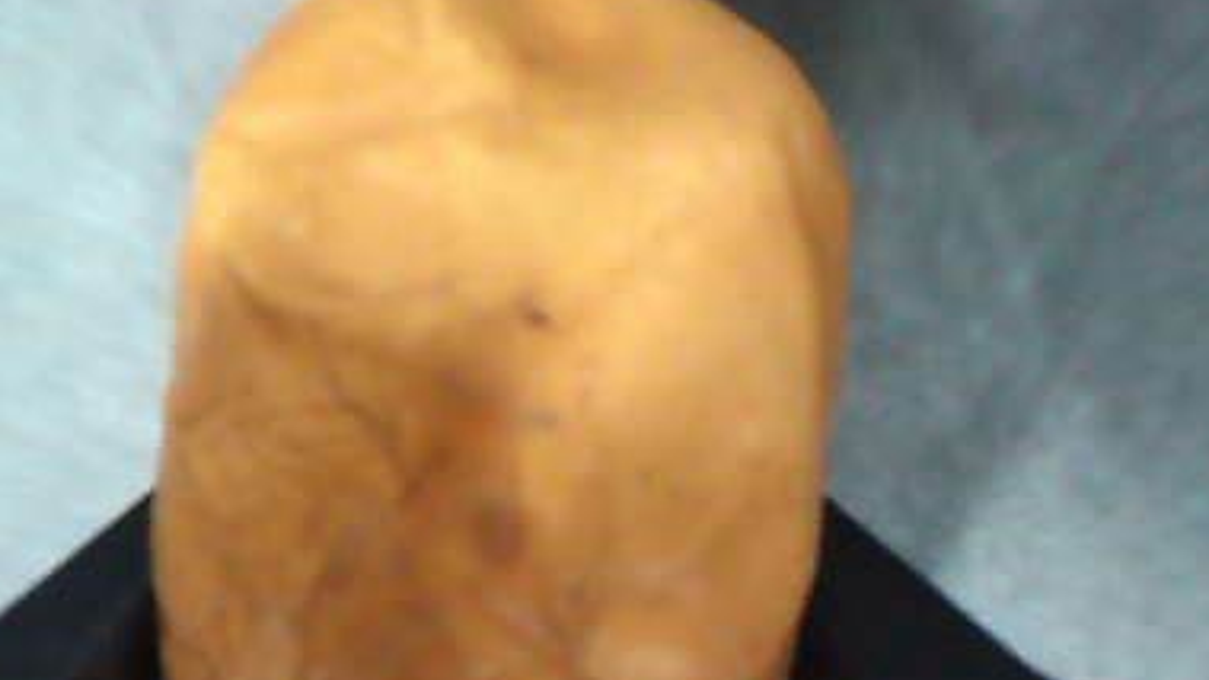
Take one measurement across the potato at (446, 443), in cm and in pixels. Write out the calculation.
Actual span ≈ 4.3 cm
Endpoints: (168, 414), (822, 484)
Span in pixels = √((822 − 168)² + (484 − 414)²) = 658 px
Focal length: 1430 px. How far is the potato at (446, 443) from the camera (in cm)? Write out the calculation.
Depth = focal length × actual span ÷ span in pixels = 1430 × 4.3 ÷ 658 = 9.3 cm
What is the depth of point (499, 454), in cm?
9.0
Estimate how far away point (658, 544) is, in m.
0.089
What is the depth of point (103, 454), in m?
0.158
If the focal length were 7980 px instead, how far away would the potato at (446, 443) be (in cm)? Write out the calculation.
Depth = focal length × actual span ÷ span in pixels = 7980 × 4.3 ÷ 658 = 52.1 cm
